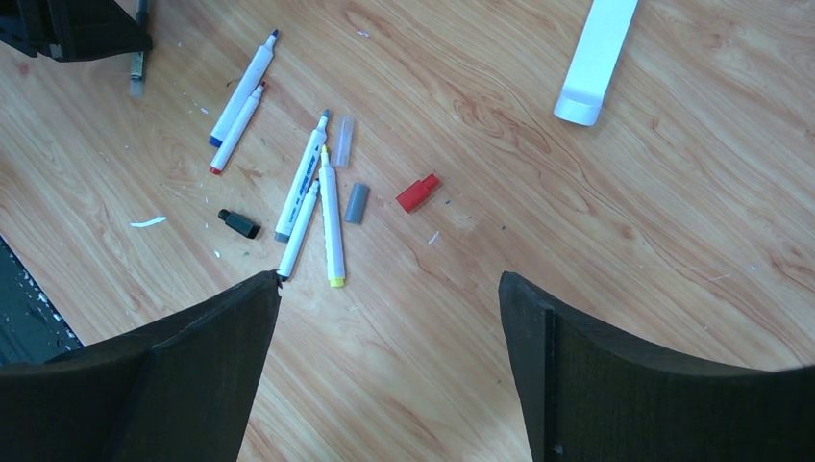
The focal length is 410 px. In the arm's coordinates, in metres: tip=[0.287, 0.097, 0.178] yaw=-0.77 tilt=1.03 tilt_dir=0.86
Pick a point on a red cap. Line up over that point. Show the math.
Red cap: pixel (411, 197)
Going straight down, the gripper lands at: (419, 290)
Gap right in the image: about -0.004 m
Gap up in the image: about 0.067 m
Image right, in the arm's axes = (cos(yaw), sin(yaw)) = (cos(-0.77), sin(-0.77)) = (0.718, -0.696)
Image up, in the arm's axes = (-sin(yaw), cos(yaw)) = (0.696, 0.718)
Move = gap right * image right + gap up * image up = -0.004 * (0.718, -0.696) + 0.067 * (0.696, 0.718) = (0.044, 0.051) m
New position = tip + move = (0.287, 0.097) + (0.044, 0.051) = (0.331, 0.148) m
Distance to move = sqrt(0.044^2 + 0.051^2) = 0.067 m
Lined up before moving (within 0.02 m)? 0.067 >= 0.02, so no
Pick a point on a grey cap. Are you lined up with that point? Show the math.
Grey cap: pixel (355, 209)
Going straight down, the gripper lands at: (419, 290)
Gap right in the image: about -0.048 m
Gap up in the image: about 0.061 m
Image right, in the arm's axes = (cos(yaw), sin(yaw)) = (cos(-0.77), sin(-0.77)) = (0.718, -0.696)
Image up, in the arm's axes = (-sin(yaw), cos(yaw)) = (0.696, 0.718)
Move = gap right * image right + gap up * image up = -0.048 * (0.718, -0.696) + 0.061 * (0.696, 0.718) = (0.008, 0.077) m
New position = tip + move = (0.287, 0.097) + (0.008, 0.077) = (0.295, 0.174) m
Distance to move = sqrt(0.008^2 + 0.077^2) = 0.077 m
Lined up (within 0.02 m)? 0.077 >= 0.02, so no
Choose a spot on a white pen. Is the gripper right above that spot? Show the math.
White pen: pixel (307, 168)
Going straight down, the gripper lands at: (419, 290)
Gap right in the image: about -0.088 m
Gap up in the image: about 0.095 m
Image right, in the arm's axes = (cos(yaw), sin(yaw)) = (cos(-0.77), sin(-0.77)) = (0.718, -0.696)
Image up, in the arm's axes = (-sin(yaw), cos(yaw)) = (0.696, 0.718)
Move = gap right * image right + gap up * image up = -0.088 * (0.718, -0.696) + 0.095 * (0.696, 0.718) = (0.003, 0.129) m
New position = tip + move = (0.287, 0.097) + (0.003, 0.129) = (0.290, 0.226) m
Distance to move = sqrt(0.003^2 + 0.129^2) = 0.129 m
Lined up (within 0.02 m)? 0.129 >= 0.02, so no
